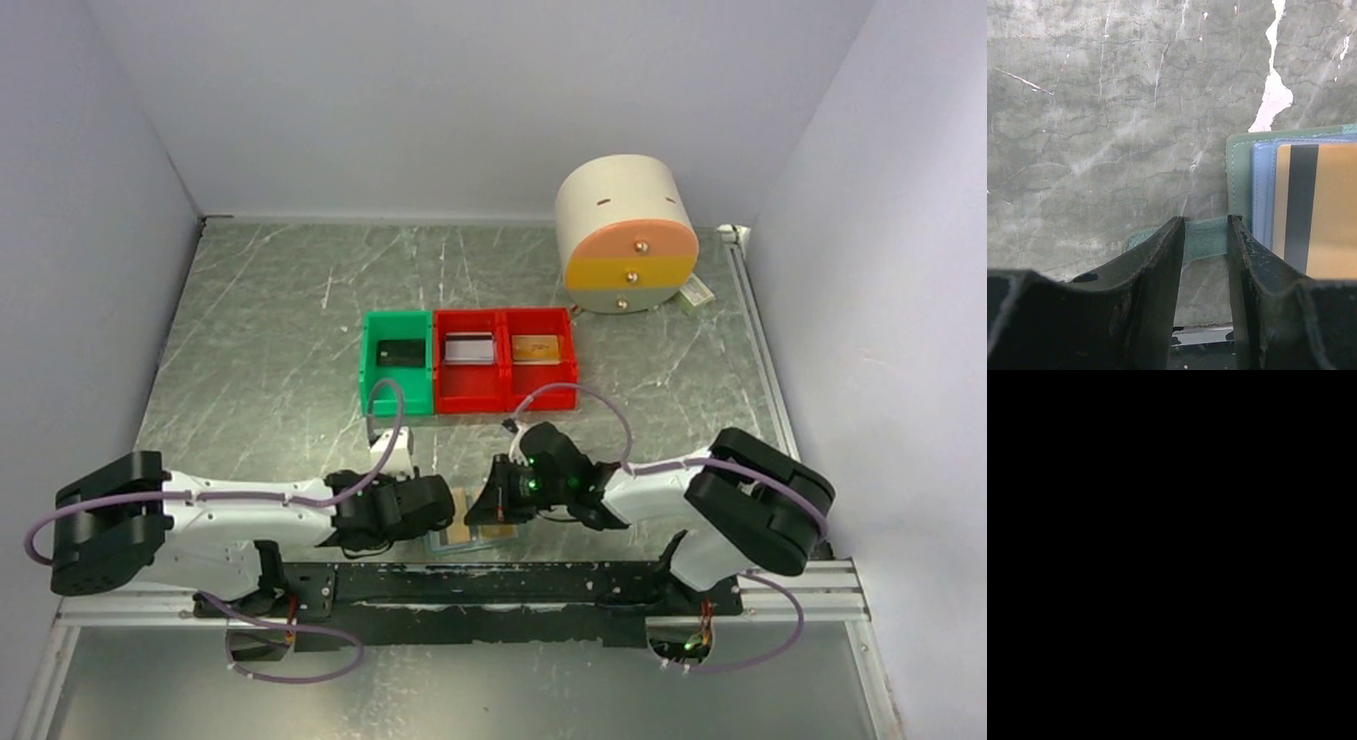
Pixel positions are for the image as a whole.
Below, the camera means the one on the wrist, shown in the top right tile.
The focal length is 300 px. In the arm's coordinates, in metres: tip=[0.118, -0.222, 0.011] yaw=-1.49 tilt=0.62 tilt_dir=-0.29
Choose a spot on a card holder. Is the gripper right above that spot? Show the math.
Card holder: pixel (1240, 177)
Spot straight below the gripper: (1215, 219)
Gap right in the picture ≈ 0.012 m
Gap up in the picture ≈ 0.022 m
Picture right, in the arm's axes = (cos(yaw), sin(yaw)) = (cos(-1.49), sin(-1.49)) = (0.081, -0.997)
Picture up, in the arm's axes = (-sin(yaw), cos(yaw)) = (0.997, 0.081)
Move = gap right * picture right + gap up * picture up = 0.012 * (0.081, -0.997) + 0.022 * (0.997, 0.081) = (0.023, -0.010) m
Target = tip + move = (0.118, -0.222) + (0.023, -0.010) = (0.141, -0.232) m
Distance to move = sqrt(0.023^2 + (-0.010)^2) = 0.025 m
Lined up (within 0.02 m)? 0.025 >= 0.02, so no
